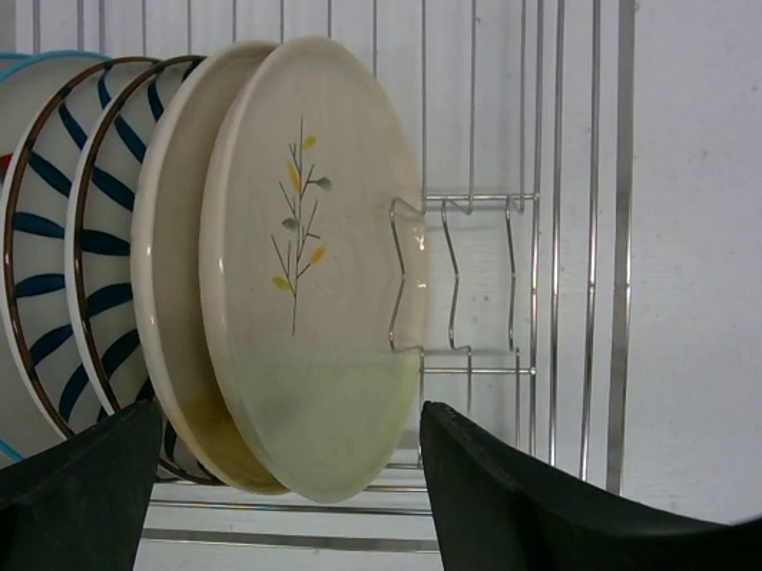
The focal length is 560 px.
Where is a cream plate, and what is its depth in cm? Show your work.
Pixel: (311, 160)
Opposite edges: (313, 37), (313, 500)
Span in pixels = 500 - 37 = 463 px
Real span: about 18.5 cm
Distance from the camera = focal length * real span / span in pixels = 560 * 18.5 / 463 = 22.4 cm
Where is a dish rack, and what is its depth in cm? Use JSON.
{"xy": [512, 92], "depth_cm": 35.8}
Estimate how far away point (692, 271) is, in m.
0.35
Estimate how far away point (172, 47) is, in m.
0.37
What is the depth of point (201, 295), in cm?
18.8
